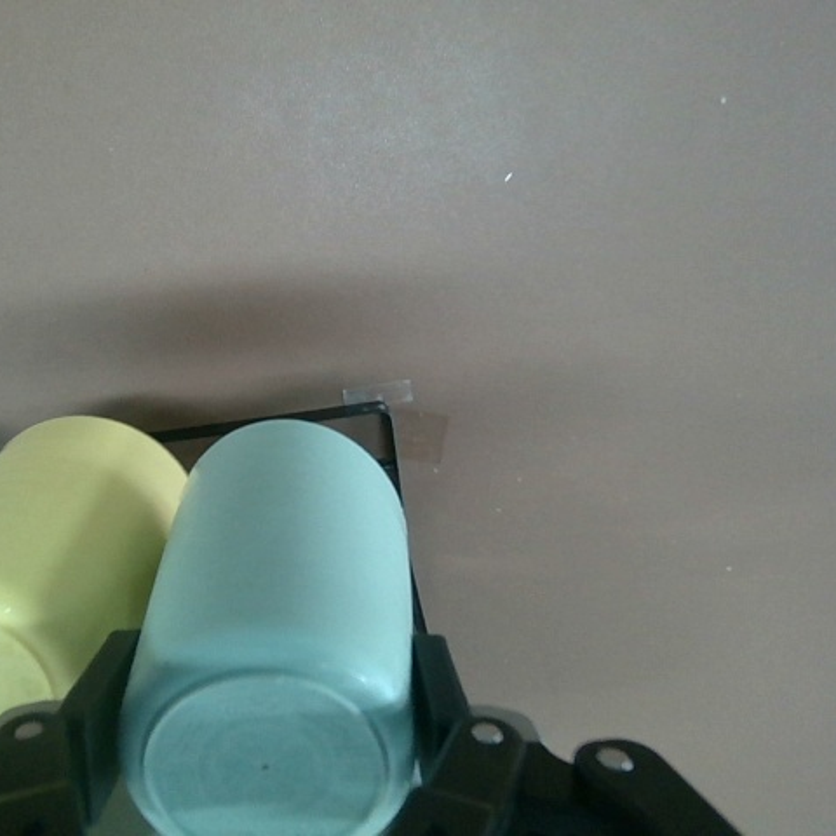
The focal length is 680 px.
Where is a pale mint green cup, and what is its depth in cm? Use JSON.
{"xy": [272, 593], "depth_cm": 13.1}
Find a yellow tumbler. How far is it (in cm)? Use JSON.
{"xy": [7, 586], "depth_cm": 15.9}
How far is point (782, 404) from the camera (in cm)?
30.5
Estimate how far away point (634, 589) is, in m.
0.331
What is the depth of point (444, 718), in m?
0.120
